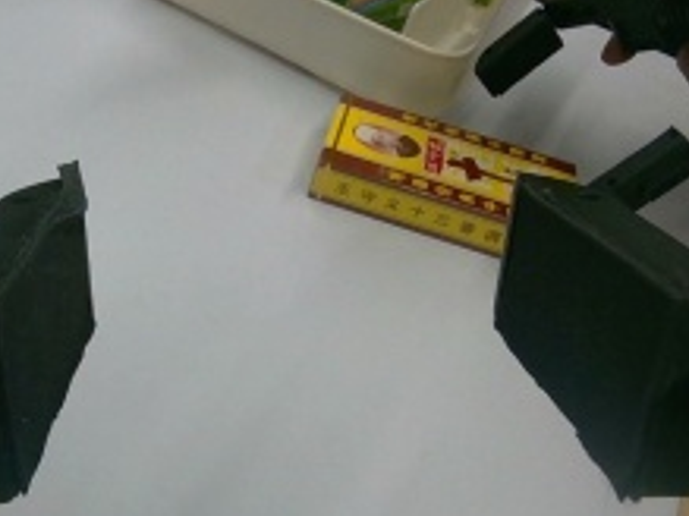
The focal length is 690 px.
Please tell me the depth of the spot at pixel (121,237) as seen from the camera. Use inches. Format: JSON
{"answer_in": 10.8}

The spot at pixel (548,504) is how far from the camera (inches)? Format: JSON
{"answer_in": 9.7}

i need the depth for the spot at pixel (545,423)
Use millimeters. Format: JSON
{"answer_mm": 270}

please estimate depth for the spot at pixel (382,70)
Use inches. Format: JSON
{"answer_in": 14.1}

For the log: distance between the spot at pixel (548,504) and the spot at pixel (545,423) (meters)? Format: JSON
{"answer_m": 0.033}

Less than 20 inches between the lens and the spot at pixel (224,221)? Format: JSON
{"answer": true}

